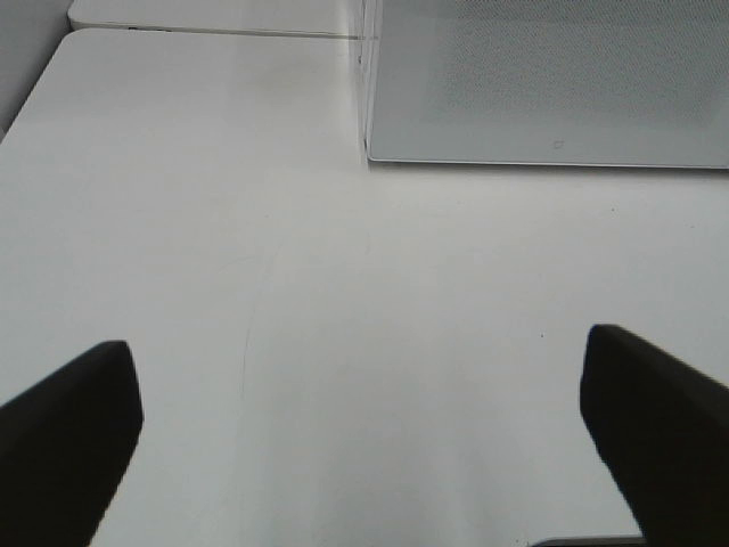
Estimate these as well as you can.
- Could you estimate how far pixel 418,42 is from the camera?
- ~0.443 m.
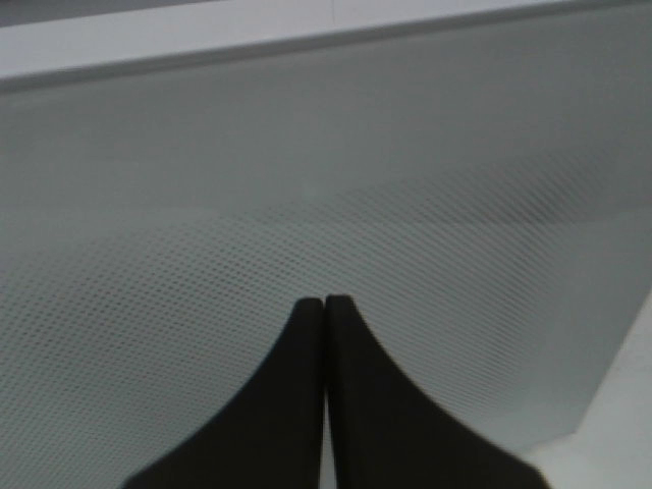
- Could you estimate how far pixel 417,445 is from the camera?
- ~0.063 m.
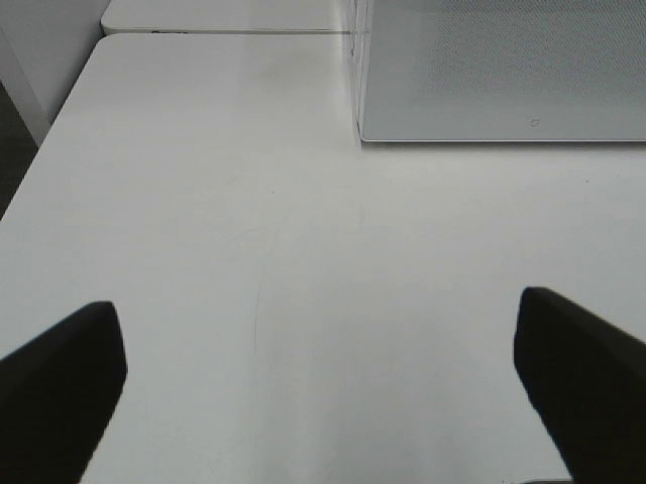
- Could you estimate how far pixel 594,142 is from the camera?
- ~0.565 m.
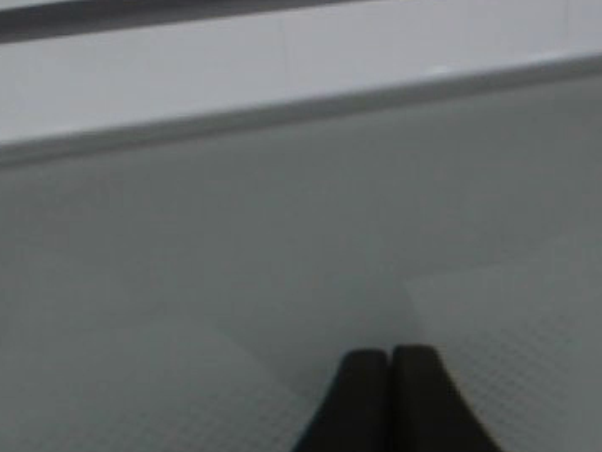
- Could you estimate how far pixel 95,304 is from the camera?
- ~0.106 m.
